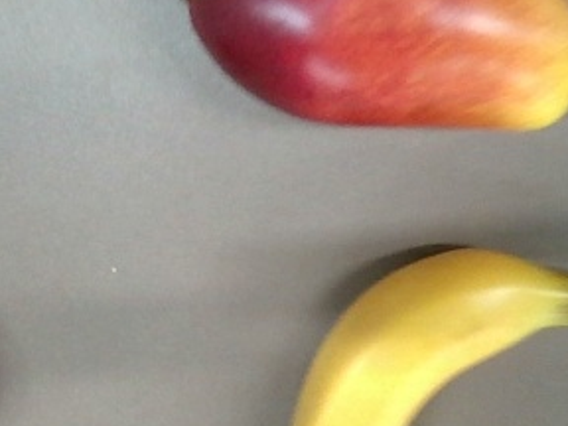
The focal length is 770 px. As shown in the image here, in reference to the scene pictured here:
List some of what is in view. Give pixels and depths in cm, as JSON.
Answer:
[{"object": "banana", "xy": [389, 409], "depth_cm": 25.6}]

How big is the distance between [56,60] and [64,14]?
1.7 centimetres

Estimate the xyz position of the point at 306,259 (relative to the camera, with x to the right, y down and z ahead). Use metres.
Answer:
(0.009, 0.017, 0.286)

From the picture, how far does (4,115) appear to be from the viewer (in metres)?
0.286

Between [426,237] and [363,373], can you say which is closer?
[363,373]

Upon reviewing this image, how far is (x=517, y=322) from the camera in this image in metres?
0.252

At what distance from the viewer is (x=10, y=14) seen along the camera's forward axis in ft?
0.907

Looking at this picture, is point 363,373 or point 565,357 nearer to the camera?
point 363,373

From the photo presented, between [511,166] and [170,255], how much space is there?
130 mm

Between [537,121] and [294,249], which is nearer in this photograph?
[537,121]

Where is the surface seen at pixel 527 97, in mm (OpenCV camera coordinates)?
(71, -33, 219)

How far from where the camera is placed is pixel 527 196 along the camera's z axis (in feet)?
0.884

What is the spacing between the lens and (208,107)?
276 millimetres

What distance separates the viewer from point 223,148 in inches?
10.98

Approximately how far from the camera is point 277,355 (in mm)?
297

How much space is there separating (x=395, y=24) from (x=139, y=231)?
13.3cm

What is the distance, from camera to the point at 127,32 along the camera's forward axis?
0.273 metres

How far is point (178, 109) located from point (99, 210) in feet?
0.163
